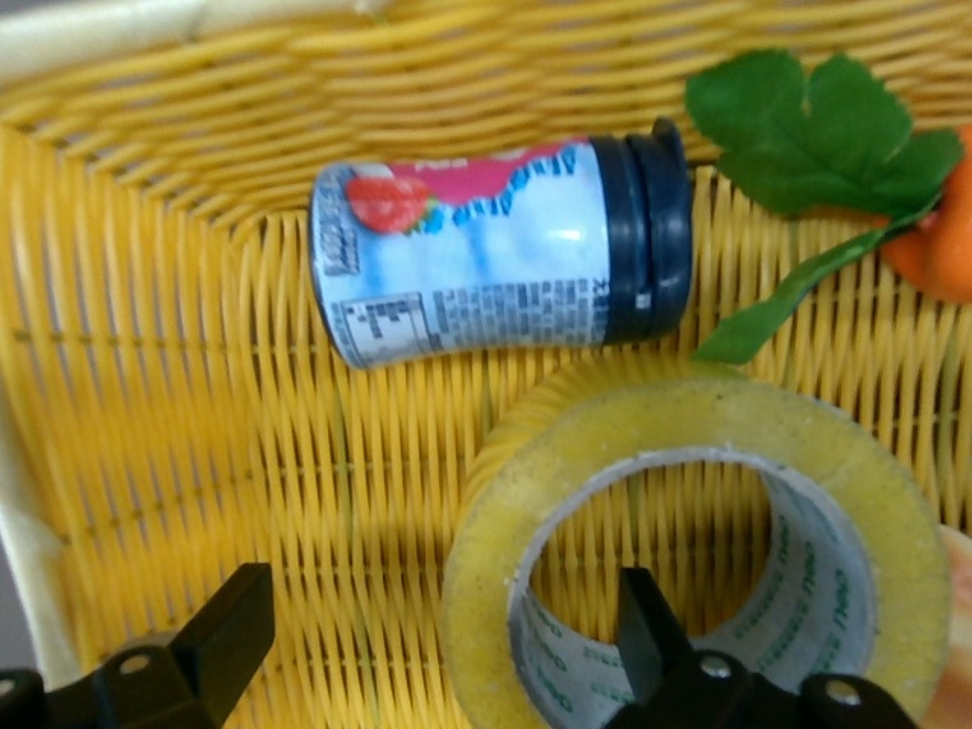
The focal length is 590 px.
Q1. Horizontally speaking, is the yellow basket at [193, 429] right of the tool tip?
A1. no

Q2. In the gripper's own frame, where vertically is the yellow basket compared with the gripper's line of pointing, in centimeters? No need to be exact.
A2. up by 4 centimetres

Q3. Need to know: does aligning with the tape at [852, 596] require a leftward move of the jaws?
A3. no

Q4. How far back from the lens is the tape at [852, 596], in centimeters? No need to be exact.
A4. around 13 centimetres

